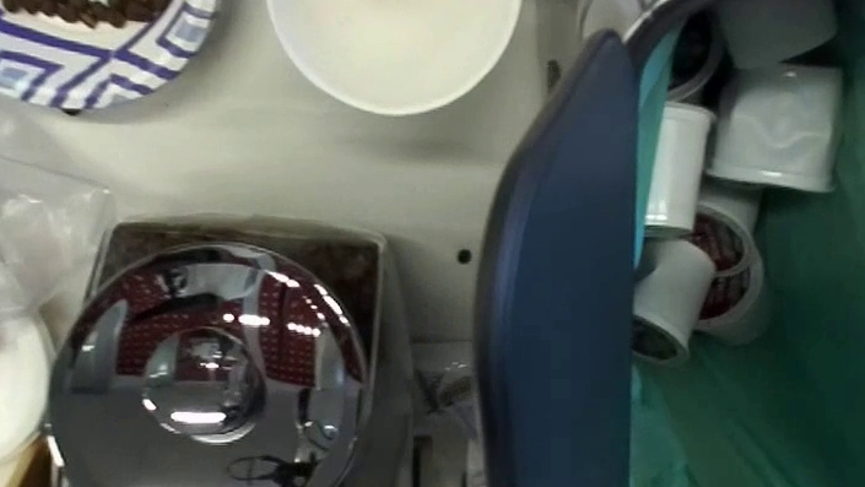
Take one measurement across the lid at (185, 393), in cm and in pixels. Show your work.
True span ≈ 12.3 cm
Endpoints: (49, 390), (362, 399)
Span in the image = sqrt((362 - 49)^2 + (399 - 390)^2) = 313 px
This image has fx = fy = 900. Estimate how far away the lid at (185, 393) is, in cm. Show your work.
Distance = focal length * true span / span in the image = 900 * 12.3 / 313 = 35.4 cm
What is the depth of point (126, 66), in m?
0.411
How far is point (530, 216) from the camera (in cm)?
15.2
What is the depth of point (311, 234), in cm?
43.4
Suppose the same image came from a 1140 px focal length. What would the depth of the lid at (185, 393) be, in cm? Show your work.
Distance = focal length * true span / span in the image = 1140 * 12.3 / 313 = 44.8 cm
